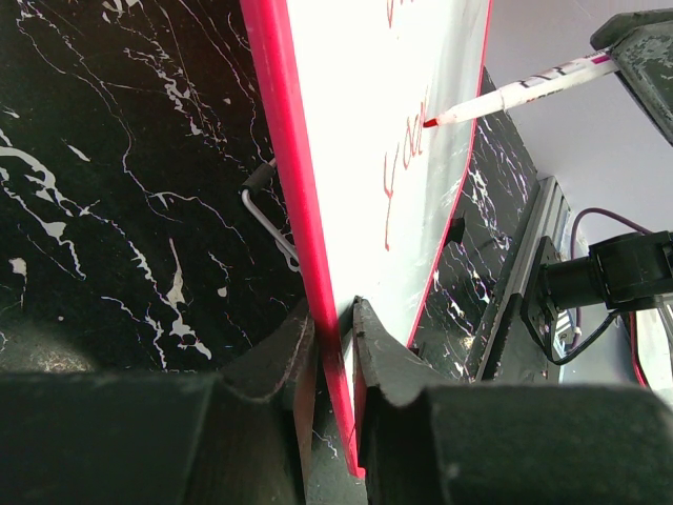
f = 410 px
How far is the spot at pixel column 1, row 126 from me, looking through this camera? 17.2 centimeters from the camera.
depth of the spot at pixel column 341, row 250 Looks like 11.7 centimeters.
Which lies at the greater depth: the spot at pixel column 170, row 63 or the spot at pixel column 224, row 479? That would be the spot at pixel column 170, row 63.
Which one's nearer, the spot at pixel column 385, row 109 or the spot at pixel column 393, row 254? The spot at pixel column 385, row 109, by the look of it.
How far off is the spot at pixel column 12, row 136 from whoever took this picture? 17.4 centimeters, roughly.
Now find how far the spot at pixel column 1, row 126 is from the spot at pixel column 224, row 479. It's about 20.0 centimeters.
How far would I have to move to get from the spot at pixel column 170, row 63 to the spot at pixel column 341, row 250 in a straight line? ~19.4 centimeters
